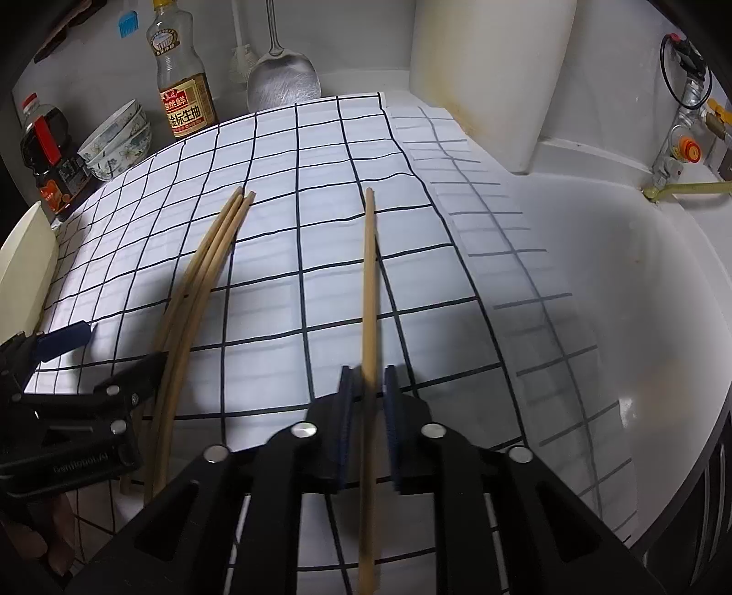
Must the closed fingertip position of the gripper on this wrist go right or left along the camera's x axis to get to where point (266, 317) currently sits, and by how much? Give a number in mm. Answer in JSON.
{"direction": "left", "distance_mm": 56}

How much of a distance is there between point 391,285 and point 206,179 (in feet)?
0.719

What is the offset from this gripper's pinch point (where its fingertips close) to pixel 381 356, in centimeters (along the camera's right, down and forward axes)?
(0.6, -1.5, 0.6)

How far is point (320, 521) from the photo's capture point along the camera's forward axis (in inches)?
3.78

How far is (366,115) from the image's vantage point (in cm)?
25.0

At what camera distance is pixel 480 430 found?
0.115 metres

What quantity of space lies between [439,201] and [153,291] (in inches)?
8.54

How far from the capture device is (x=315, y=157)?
8.93 inches

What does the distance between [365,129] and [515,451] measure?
0.294 metres

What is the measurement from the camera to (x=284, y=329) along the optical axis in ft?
0.473

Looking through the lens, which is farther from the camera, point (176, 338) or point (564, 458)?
point (176, 338)

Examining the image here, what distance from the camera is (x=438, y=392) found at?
0.125 m

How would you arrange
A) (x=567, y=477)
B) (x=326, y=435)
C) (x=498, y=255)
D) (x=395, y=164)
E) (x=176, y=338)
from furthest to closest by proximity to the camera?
(x=395, y=164), (x=498, y=255), (x=176, y=338), (x=567, y=477), (x=326, y=435)

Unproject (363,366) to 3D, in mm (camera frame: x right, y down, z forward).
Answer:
(-2, 26, 131)

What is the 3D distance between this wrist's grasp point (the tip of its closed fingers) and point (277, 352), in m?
0.050

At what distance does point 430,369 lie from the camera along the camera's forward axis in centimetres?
13.1

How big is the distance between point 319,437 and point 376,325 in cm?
7.6

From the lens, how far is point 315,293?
0.507ft

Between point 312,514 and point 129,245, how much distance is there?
10.27 inches

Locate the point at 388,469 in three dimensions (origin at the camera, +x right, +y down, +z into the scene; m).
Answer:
(0.009, 0.068, 0.109)

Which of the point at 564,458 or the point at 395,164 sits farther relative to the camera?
the point at 395,164

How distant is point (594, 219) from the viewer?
0.198m

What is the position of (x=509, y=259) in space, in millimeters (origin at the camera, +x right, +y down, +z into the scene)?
(93, -35, 166)

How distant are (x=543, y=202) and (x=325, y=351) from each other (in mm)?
224

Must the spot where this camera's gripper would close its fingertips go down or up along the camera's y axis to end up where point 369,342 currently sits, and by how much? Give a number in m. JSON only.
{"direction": "up", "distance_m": 0.022}

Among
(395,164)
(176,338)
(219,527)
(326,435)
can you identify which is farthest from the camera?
(395,164)

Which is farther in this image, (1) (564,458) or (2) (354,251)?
(2) (354,251)
